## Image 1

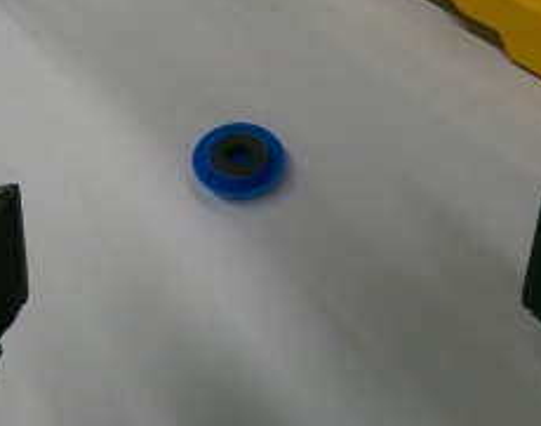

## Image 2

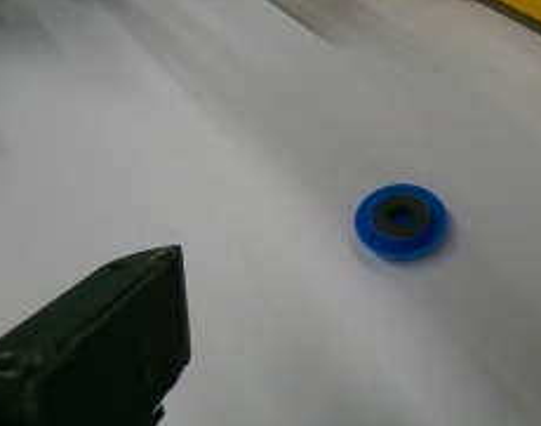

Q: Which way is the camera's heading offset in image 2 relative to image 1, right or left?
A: Left.
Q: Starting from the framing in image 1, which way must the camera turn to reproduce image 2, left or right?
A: Left.
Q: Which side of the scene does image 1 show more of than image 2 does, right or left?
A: Right.
